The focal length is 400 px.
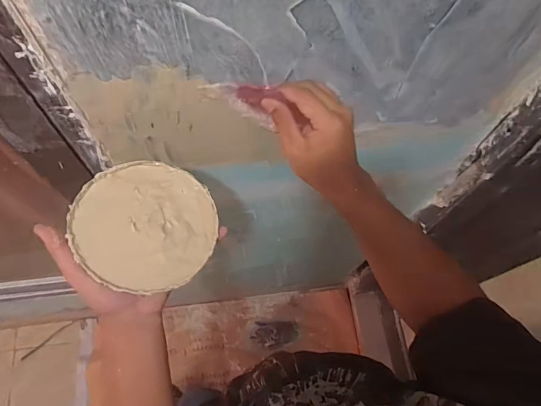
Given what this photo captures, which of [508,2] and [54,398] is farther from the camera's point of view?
[54,398]

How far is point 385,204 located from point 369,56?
0.164 metres

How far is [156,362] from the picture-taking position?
42.3 centimetres

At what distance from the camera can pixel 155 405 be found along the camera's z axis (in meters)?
0.413

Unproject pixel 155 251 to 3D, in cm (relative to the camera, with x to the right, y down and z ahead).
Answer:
(-12.0, 5.0, 41.5)

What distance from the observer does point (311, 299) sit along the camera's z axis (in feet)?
4.880

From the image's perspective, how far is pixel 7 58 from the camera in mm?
387

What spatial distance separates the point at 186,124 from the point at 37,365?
1305 mm

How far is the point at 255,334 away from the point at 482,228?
0.915 metres

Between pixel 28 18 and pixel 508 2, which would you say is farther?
pixel 508 2

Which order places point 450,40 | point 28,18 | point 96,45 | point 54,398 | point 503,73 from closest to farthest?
point 28,18
point 96,45
point 450,40
point 503,73
point 54,398

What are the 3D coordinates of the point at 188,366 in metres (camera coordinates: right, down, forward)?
(-0.285, 0.571, 1.395)

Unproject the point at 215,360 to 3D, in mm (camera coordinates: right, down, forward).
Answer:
(-194, 559, 1413)

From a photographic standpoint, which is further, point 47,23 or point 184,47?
point 184,47

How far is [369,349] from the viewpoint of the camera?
1.434 m

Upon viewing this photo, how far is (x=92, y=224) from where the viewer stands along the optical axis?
0.415m

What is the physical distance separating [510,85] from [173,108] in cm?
42.8

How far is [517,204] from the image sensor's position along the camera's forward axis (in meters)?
0.691

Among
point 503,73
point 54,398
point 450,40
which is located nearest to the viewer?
point 450,40

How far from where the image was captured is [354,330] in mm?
1455

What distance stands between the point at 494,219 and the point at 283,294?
88.3 centimetres

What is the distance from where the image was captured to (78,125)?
48.4 centimetres

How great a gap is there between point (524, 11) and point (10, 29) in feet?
1.619
